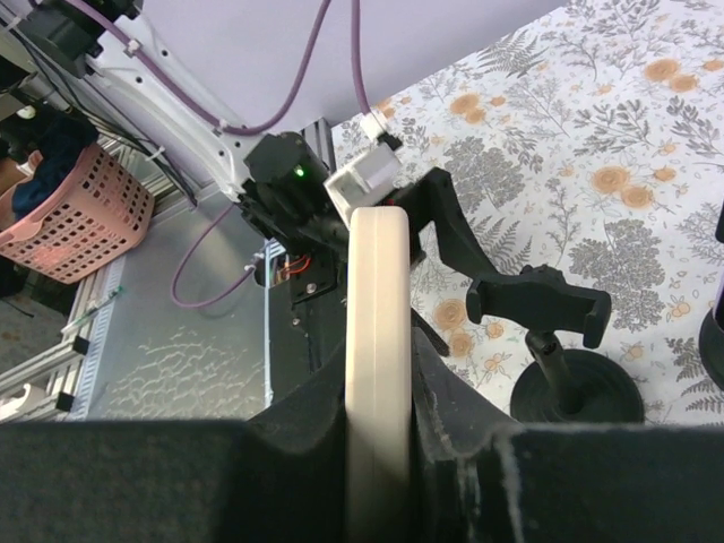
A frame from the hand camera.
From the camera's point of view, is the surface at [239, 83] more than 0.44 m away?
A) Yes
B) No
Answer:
A
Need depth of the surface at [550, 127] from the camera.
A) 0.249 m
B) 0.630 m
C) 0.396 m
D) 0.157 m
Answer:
B
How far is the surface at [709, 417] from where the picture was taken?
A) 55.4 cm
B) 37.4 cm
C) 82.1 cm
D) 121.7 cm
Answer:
B
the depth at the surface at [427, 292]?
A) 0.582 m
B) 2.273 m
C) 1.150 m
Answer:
A
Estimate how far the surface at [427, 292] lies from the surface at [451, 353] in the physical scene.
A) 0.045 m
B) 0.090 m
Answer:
B
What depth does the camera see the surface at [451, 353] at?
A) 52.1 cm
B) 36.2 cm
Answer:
A
